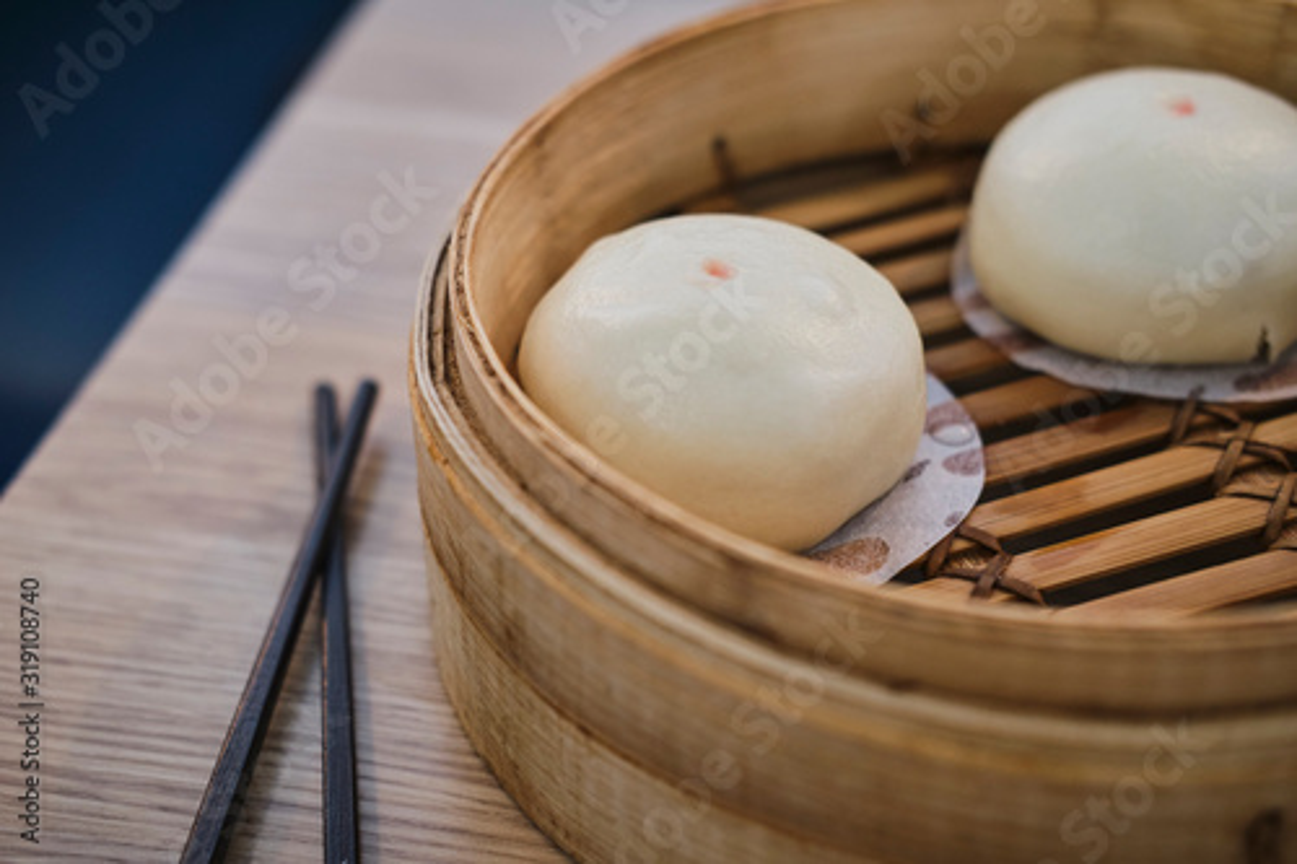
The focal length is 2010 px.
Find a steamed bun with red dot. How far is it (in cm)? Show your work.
Location: (732, 372)
Opposite edges: (535, 310), (919, 434)
Apparent size = √((919 − 535)² + (434 − 310)²) = 404 px
Actual size ≈ 6.7 cm
Distance = focal length × actual size / apparent size = 2010 × 6.7 / 404 = 33.3 cm
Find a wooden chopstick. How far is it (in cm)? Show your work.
Location: (276, 652)
Opposite edges: (198, 860), (369, 382)
Apparent size = √((369 − 198)² + (860 − 382)²) = 508 px
Actual size ≈ 8.7 cm
Distance = focal length × actual size / apparent size = 2010 × 8.7 / 508 = 34.4 cm
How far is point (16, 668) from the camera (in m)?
0.37
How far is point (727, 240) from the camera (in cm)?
35.6
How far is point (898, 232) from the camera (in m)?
0.42
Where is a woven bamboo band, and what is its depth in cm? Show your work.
Location: (987, 572)
Opposite edges: (935, 546), (1044, 598)
Apparent size = √((1044 − 935)² + (598 − 546)²) = 121 px
Actual size ≈ 2.0 cm
Distance = focal length × actual size / apparent size = 2010 × 2.0 / 121 = 33.2 cm
